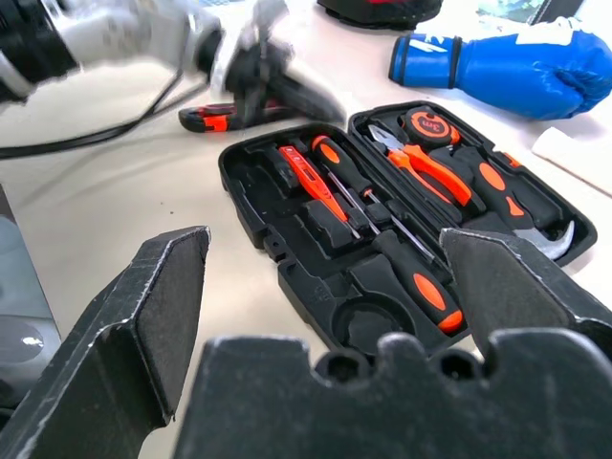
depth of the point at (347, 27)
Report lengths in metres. Approximately 0.630 m.
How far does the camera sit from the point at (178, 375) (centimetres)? Approximately 7.2 cm.
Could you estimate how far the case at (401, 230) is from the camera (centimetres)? Approximately 32.1 cm.
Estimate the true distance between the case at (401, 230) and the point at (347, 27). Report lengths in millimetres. Approximately 460 mm.
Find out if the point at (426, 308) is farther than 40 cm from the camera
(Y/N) N.
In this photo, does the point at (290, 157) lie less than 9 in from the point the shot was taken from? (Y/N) N.
